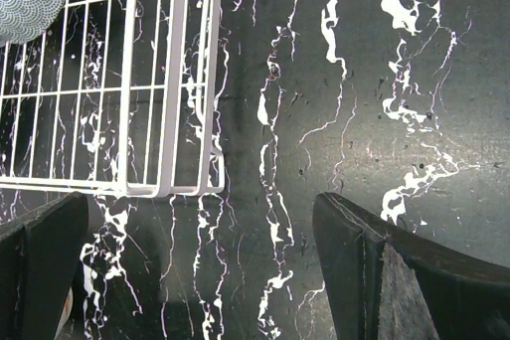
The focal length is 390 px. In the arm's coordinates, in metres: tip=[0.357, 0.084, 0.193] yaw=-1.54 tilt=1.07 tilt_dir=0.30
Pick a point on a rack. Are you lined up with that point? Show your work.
Rack: at (99, 106)
Where the gripper would land if lowered vertically: (304, 202)
Error right in the image ≈ -0.203 m
Error up in the image ≈ 0.097 m
Image right, in the arm's axes = (cos(yaw), sin(yaw)) = (cos(-1.54), sin(-1.54)) = (0.031, -1.000)
Image up, in the arm's axes = (-sin(yaw), cos(yaw)) = (1.000, 0.031)
Move = error right × image right + error up × image up = -0.203 × (0.031, -1.000) + 0.097 × (1.000, 0.031) = (0.091, 0.206) m
Target = tip + move = (0.357, 0.084) + (0.091, 0.206) = (0.448, 0.290) m
Distance to move = √(0.091² + 0.206²) = 0.225 m
Lined up (within 0.02 m)? 0.225 ≥ 0.02, so no
